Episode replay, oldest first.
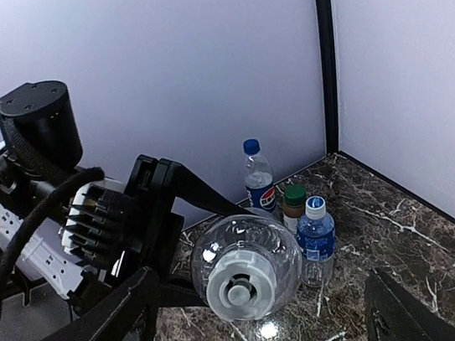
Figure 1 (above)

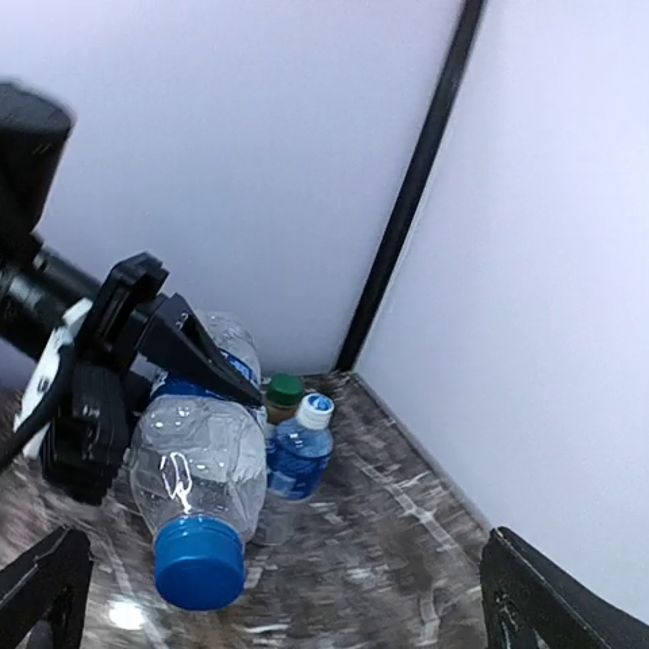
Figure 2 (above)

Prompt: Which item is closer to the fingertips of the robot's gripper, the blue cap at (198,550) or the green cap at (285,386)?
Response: The blue cap

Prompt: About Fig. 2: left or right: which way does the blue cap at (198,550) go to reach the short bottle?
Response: Right

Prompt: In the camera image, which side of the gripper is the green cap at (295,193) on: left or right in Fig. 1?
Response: Right

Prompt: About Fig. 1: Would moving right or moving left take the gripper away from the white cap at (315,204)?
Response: Left

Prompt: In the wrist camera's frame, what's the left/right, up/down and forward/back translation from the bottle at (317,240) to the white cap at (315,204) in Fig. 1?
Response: Left 0.6 centimetres, up 5.8 centimetres and back 0.5 centimetres

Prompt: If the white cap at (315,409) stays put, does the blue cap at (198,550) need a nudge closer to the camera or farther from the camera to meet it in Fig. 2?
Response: Farther

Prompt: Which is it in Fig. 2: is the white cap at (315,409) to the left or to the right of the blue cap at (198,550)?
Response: Right

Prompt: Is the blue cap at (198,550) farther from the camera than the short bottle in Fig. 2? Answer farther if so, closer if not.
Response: Closer

